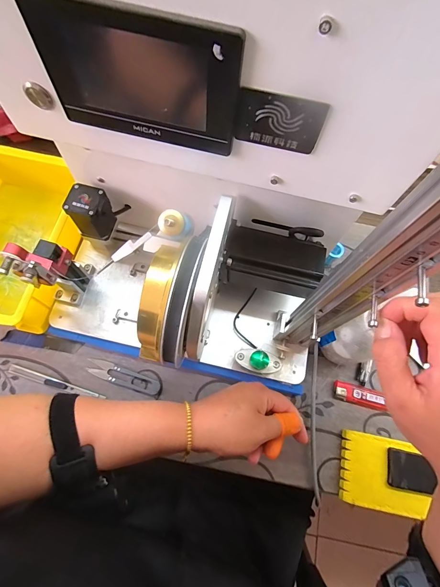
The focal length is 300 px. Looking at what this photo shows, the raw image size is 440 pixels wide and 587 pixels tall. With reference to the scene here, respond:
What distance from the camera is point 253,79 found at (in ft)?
0.62

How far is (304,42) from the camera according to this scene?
170 millimetres

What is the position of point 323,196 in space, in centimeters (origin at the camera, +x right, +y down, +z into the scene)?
(9.2, -8.6, 26.5)

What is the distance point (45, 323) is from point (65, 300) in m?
0.05

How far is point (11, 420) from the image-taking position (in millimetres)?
259

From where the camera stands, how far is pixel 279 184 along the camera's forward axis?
0.862ft

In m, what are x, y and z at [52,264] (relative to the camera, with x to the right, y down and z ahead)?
(-0.185, -0.032, 0.328)

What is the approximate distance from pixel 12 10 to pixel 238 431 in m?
0.35

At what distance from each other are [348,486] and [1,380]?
1.528 ft

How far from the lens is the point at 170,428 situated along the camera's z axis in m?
0.28

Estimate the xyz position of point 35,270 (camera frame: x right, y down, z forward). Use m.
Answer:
(-0.186, -0.023, 0.299)

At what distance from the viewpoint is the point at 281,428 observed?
314 mm

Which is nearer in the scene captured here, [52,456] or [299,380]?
[52,456]

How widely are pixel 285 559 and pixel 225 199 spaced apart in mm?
496

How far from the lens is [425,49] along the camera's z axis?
15.9 cm

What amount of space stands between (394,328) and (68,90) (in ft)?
0.98

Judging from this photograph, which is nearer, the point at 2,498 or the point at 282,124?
the point at 282,124

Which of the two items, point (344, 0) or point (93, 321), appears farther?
point (93, 321)

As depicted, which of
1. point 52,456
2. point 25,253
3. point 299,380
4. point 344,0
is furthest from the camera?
point 299,380

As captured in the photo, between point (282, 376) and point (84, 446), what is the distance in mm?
239

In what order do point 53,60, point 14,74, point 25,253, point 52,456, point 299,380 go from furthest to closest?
1. point 299,380
2. point 25,253
3. point 52,456
4. point 14,74
5. point 53,60

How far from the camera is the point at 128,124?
0.774 ft

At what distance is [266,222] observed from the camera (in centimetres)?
38.2
